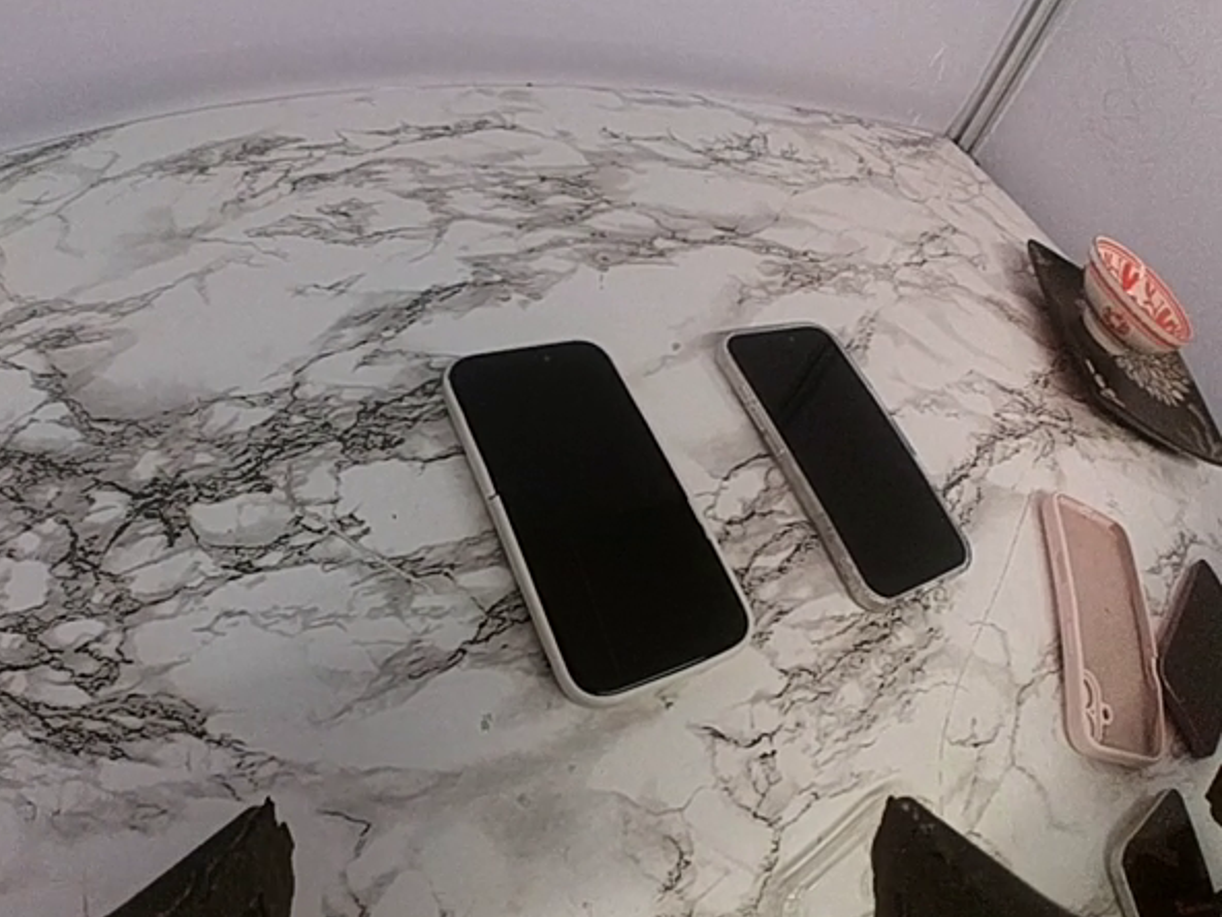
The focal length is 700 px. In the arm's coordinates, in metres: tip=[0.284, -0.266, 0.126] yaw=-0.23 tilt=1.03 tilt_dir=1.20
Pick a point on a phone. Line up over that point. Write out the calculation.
Phone: at (628, 585)
Going straight down, the gripper lands at: (493, 876)
Error right in the image ≈ 0.042 m
Error up in the image ≈ 0.099 m
Image right, in the arm's axes = (cos(yaw), sin(yaw)) = (cos(-0.23), sin(-0.23)) = (0.974, -0.228)
Image up, in the arm's axes = (-sin(yaw), cos(yaw)) = (0.228, 0.974)
Move = error right × image right + error up × image up = 0.042 × (0.974, -0.228) + 0.099 × (0.228, 0.974) = (0.063, 0.087) m
Target = tip + move = (0.284, -0.266) + (0.063, 0.087) = (0.347, -0.179) m
Length of the move = √(0.063² + 0.087²) = 0.107 m
Lined up before moving (within 0.02 m)? 0.107 ≥ 0.02, so no
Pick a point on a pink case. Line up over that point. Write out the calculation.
Pink case: at (1109, 653)
Going straight down, the gripper lands at: (493, 876)
Error right in the image ≈ 0.308 m
Error up in the image ≈ 0.077 m
Image right, in the arm's axes = (cos(yaw), sin(yaw)) = (cos(-0.23), sin(-0.23)) = (0.974, -0.228)
Image up, in the arm's axes = (-sin(yaw), cos(yaw)) = (0.228, 0.974)
Move = error right × image right + error up × image up = 0.308 × (0.974, -0.228) + 0.077 × (0.228, 0.974) = (0.318, 0.005) m
Target = tip + move = (0.284, -0.266) + (0.318, 0.005) = (0.602, -0.261) m
Length of the move = √(0.318² + 0.005²) = 0.318 m
Lined up before moving (within 0.02 m)? 0.318 ≥ 0.02, so no
